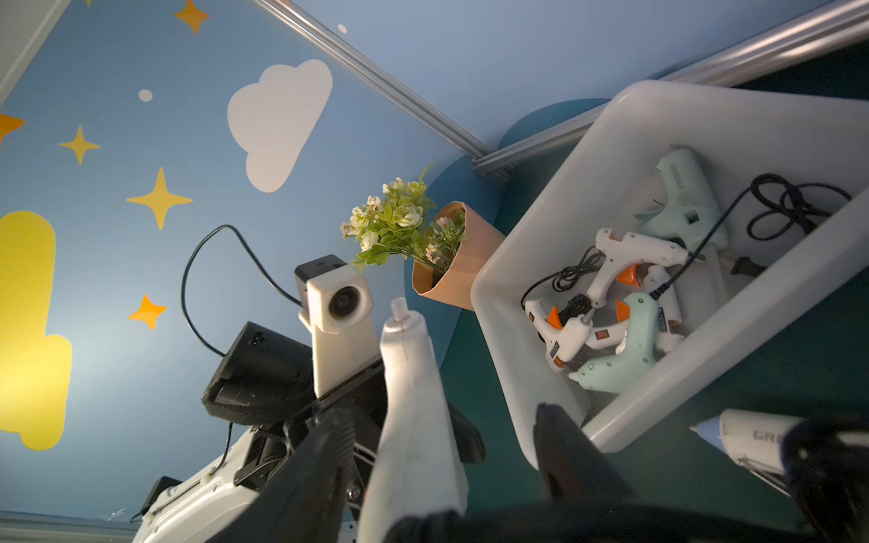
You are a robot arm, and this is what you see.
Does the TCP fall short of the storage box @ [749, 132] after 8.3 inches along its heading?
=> yes
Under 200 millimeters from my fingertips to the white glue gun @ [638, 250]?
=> no
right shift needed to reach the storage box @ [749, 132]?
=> yes
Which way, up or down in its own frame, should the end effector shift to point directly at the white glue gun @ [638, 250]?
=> down
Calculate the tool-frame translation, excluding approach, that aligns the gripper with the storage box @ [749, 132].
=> right 12.7 inches, up 2.1 inches
